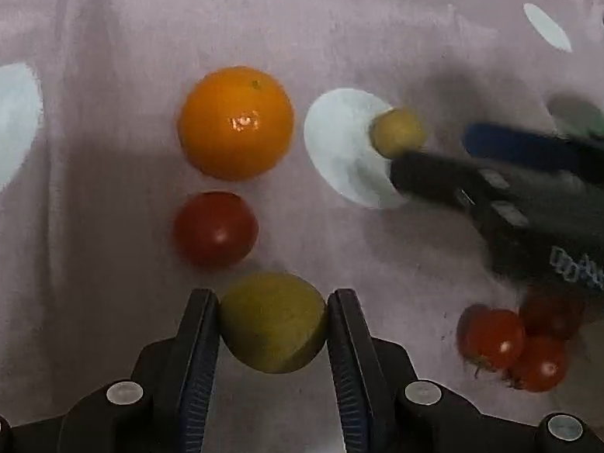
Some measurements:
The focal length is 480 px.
If the gripper ignored the item closer to the image's bottom edge, which of the brownish-green round fruit @ (272, 316) or the cherry tomato @ (216, 225) would it pick?

the cherry tomato

After swapping the positions of the small yellow-brown fruit @ (397, 130) and the brownish-green round fruit @ (272, 316) in an editor, which side of the brownish-green round fruit @ (272, 316) is the small yellow-brown fruit @ (397, 130) on, left or right?

left

Cropping slivers off the image's upper edge, which object is lost sooner, the cherry tomato @ (216, 225) or the brownish-green round fruit @ (272, 316)?

the cherry tomato

To guard the cherry tomato @ (216, 225) against a sideways collision with the small yellow-brown fruit @ (397, 130), on which side of the cherry tomato @ (216, 225) should a bumper go, right or left?

right

